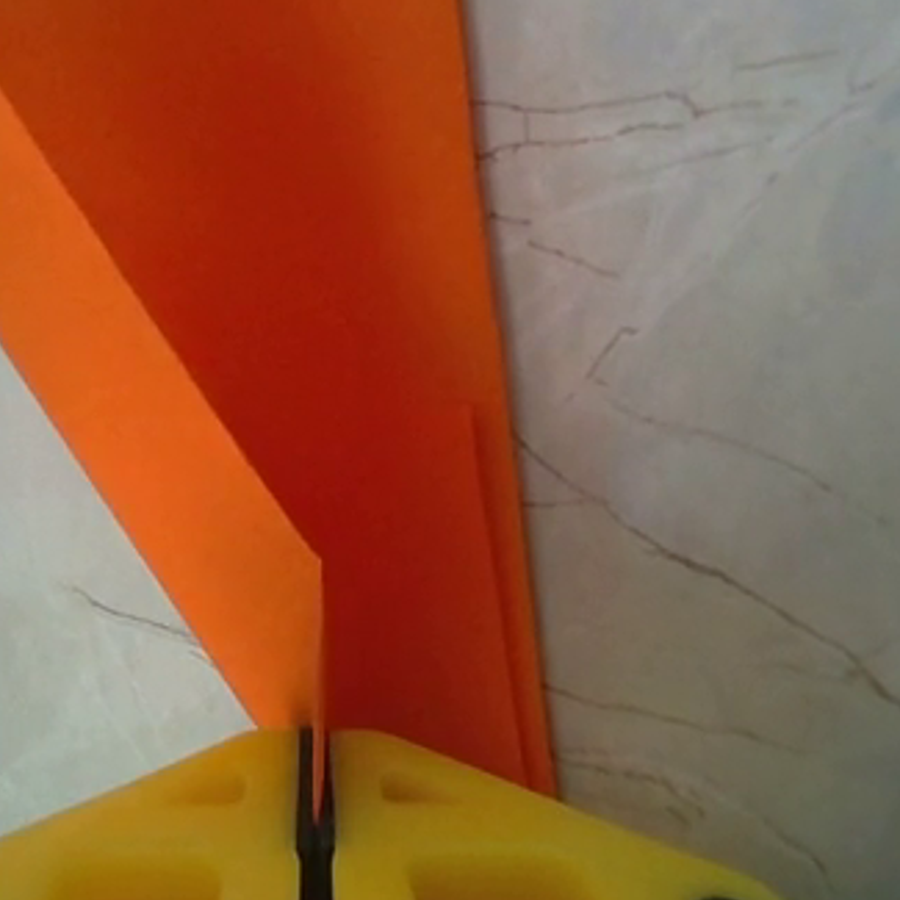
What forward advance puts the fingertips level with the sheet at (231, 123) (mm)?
16
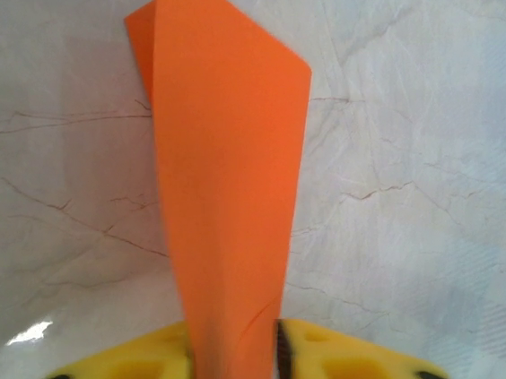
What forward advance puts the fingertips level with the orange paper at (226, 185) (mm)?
45
